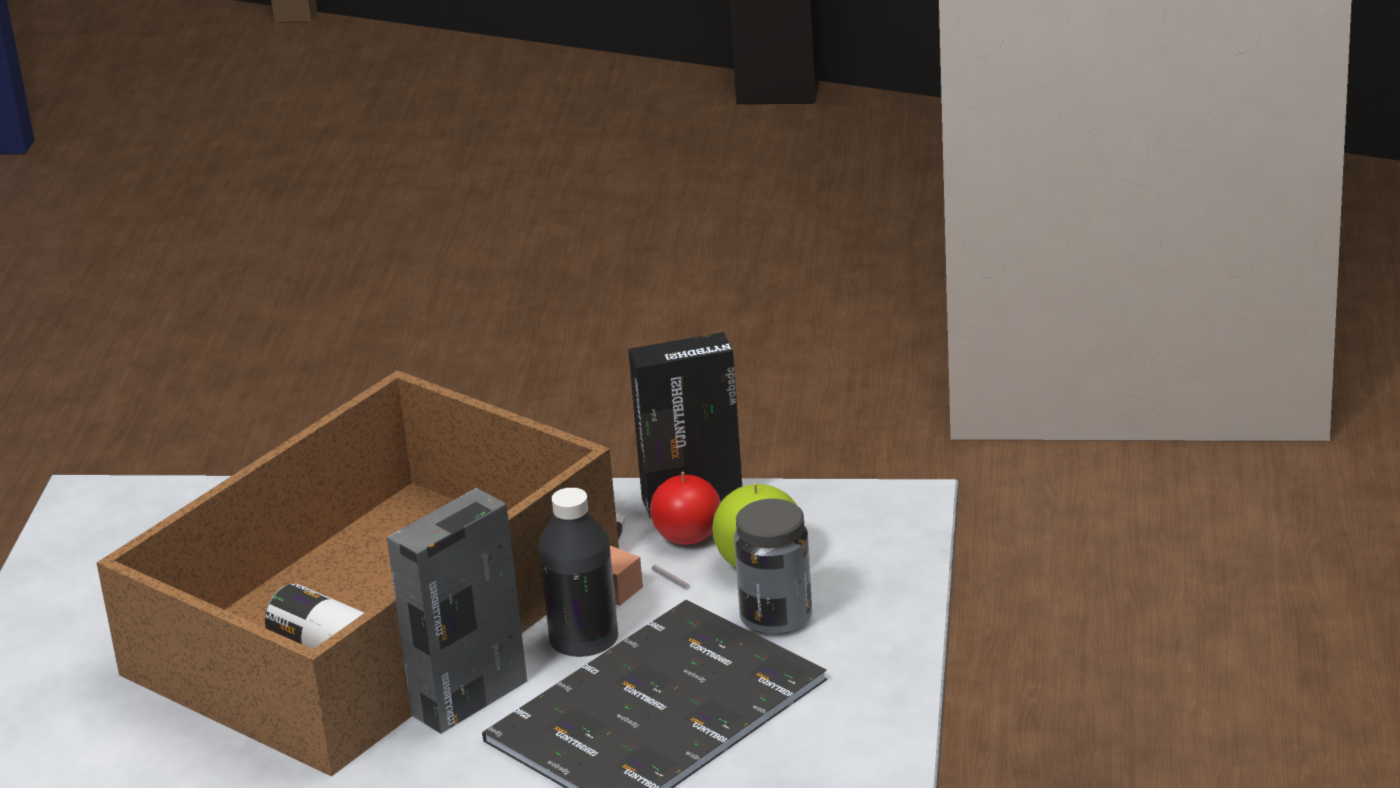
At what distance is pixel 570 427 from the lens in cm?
447.4

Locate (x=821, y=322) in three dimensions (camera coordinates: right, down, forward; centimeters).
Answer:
(18.8, -11.1, 469.2)

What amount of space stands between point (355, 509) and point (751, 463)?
1561 millimetres

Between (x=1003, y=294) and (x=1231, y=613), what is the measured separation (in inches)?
22.55

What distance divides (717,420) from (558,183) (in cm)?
241.3

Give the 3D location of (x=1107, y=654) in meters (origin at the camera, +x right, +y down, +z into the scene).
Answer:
(0.525, 0.335, 3.907)

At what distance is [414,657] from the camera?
2541 millimetres

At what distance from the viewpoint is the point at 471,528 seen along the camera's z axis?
250.4cm

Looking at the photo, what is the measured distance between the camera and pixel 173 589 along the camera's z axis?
2562 millimetres

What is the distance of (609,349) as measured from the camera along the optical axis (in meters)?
4.66

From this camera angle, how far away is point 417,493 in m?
2.88

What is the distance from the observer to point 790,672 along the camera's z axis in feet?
8.49

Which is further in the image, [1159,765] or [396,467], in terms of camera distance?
[1159,765]

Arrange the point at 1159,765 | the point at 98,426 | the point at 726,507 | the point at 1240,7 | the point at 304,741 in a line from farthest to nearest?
the point at 98,426
the point at 1240,7
the point at 1159,765
the point at 726,507
the point at 304,741

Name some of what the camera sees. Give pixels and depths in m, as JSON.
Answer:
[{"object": "book", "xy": [656, 704], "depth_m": 2.561}, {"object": "bottle", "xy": [577, 578], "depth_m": 2.603}]

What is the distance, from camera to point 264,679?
2521mm

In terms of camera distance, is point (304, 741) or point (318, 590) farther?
point (318, 590)

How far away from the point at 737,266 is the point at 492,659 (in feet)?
7.68
